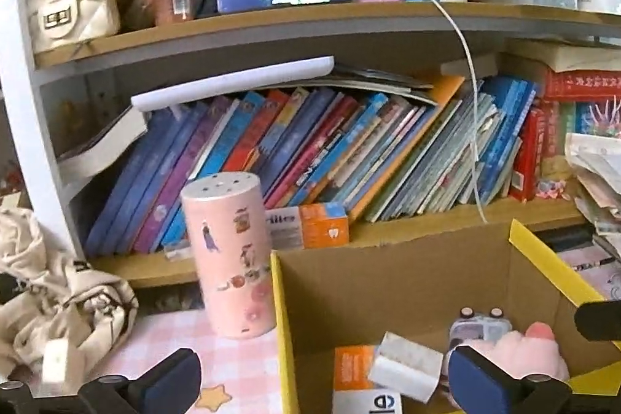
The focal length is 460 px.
**Question:** With x counting up from the image's left edge, would assigning the pink plush toy at x=534, y=352's x to the pink cylinder at x=224, y=206 by mistake give an x that is too large or too small?
**Answer:** too large

**Question:** If the camera were pointing due south, would the pink plush toy at x=534, y=352 be east or west of the pink cylinder at x=224, y=206?
**Answer:** west

